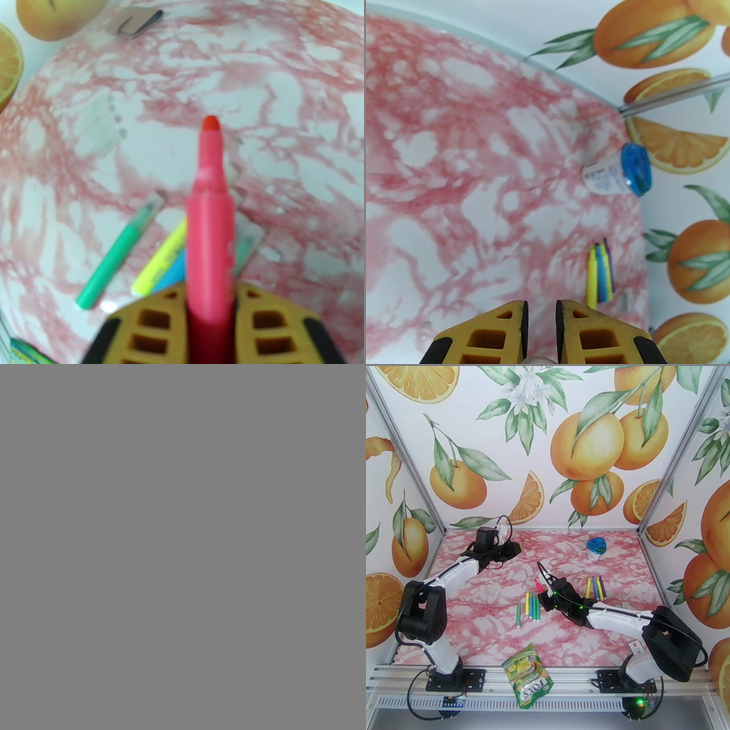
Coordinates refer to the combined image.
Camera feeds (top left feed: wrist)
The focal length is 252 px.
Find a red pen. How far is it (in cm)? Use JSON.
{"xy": [209, 239], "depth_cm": 7.0}
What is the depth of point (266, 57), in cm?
27.6
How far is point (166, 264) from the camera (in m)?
0.179
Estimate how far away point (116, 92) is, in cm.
29.2
